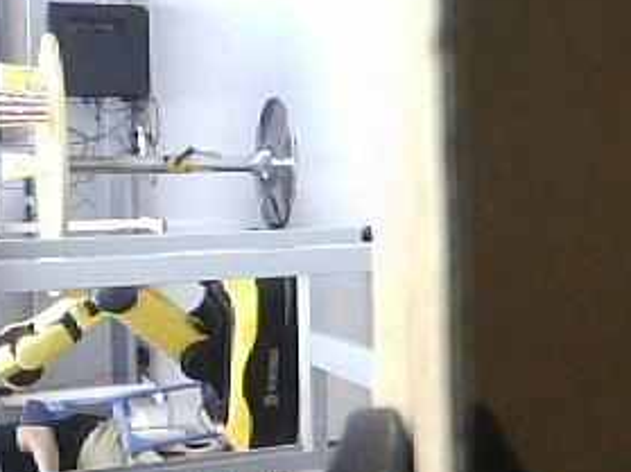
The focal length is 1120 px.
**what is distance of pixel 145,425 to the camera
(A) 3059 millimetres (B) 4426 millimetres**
(B) 4426 millimetres

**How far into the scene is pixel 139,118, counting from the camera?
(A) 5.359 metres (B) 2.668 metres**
(A) 5.359 metres

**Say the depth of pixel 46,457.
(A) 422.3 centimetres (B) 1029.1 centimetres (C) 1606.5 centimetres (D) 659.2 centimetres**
(A) 422.3 centimetres

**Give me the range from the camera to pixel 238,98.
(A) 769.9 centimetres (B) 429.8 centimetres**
(B) 429.8 centimetres

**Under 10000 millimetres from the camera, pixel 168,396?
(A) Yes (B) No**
(A) Yes

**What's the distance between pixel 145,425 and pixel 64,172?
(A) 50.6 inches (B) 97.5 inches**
(A) 50.6 inches

